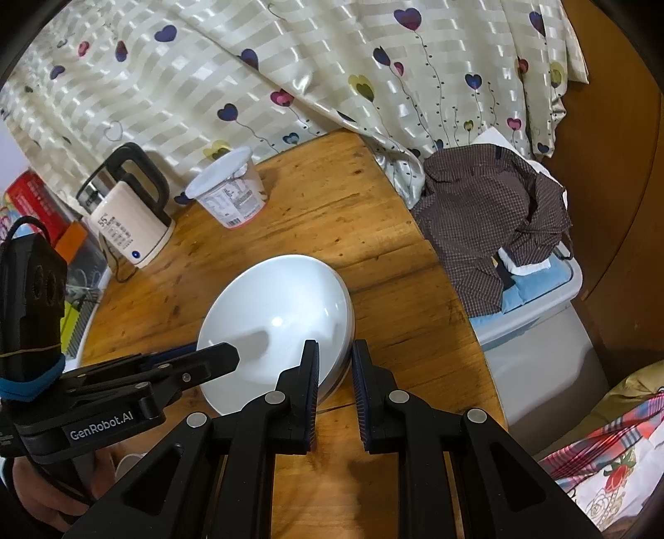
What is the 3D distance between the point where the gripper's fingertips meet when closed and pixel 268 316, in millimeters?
72

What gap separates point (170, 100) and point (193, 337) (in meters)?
0.529

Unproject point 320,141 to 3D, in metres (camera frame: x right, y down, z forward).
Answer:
(-0.022, -0.287, 0.465)

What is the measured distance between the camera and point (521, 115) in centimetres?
41.2

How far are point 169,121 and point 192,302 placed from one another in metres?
0.455

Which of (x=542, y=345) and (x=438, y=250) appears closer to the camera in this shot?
(x=438, y=250)

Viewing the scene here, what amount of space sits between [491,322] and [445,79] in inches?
23.05

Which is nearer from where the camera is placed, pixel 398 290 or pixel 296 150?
pixel 398 290

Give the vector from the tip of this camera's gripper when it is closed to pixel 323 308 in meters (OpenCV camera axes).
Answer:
(-0.006, -0.020, 0.034)

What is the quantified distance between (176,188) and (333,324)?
56.7 cm

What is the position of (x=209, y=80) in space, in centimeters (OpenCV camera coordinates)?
(-26.2, -43.3, 37.2)

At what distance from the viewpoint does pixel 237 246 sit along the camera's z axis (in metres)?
0.336

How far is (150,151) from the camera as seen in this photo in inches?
15.53

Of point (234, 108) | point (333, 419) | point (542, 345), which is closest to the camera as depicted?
point (333, 419)

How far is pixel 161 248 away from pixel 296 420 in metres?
0.537

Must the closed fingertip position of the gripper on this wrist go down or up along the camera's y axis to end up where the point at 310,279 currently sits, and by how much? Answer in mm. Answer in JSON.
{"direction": "up", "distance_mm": 38}

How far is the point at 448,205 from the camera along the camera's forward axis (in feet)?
1.660

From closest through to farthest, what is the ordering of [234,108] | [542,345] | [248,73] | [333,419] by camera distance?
1. [333,419]
2. [248,73]
3. [234,108]
4. [542,345]

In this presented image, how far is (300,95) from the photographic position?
36.2cm

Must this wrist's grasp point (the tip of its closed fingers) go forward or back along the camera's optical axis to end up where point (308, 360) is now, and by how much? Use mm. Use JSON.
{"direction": "back", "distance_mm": 29}

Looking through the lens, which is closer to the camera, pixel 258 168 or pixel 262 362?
pixel 262 362

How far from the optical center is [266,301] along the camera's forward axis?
18.2 cm

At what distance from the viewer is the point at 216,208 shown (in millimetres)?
327

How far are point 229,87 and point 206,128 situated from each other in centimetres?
11.1

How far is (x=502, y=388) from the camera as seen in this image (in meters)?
0.644

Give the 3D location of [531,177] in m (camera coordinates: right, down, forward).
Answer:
(0.429, -0.223, 0.387)

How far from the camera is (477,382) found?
0.142 m
